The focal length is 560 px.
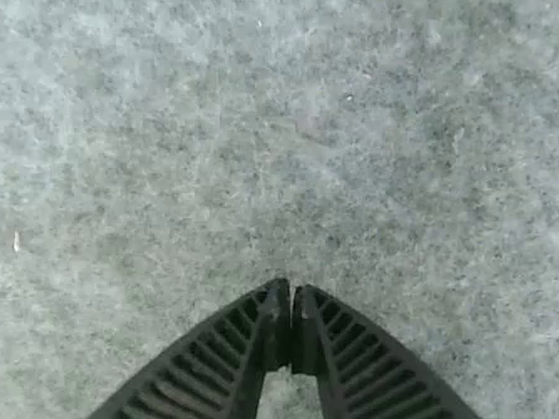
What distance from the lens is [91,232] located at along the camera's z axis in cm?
13.6

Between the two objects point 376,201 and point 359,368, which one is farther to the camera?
point 376,201

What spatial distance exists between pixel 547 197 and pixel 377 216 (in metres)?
0.045

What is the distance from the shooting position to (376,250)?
13.7 centimetres

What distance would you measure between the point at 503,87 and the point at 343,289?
0.066 meters

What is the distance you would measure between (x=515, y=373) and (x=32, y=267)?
0.386 feet

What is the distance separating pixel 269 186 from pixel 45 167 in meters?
0.051

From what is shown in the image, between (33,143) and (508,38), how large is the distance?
4.69 inches

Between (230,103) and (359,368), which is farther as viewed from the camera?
(230,103)

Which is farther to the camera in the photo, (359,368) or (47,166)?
(47,166)

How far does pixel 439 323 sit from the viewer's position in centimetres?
13.7

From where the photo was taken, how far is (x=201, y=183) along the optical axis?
137 millimetres

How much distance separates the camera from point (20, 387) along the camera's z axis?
13.3cm

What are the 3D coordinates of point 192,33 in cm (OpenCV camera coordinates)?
(-2.1, -4.3, 14.0)

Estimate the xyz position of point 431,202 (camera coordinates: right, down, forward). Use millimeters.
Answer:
(38, -2, 139)

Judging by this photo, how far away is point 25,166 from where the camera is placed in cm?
13.7

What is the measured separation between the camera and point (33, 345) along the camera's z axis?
0.440ft

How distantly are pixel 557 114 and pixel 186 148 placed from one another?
0.095 meters

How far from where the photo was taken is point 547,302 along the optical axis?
13.7 centimetres

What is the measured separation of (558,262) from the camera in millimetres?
138

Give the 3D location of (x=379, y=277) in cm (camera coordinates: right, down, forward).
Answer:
(2.5, 1.7, 13.7)
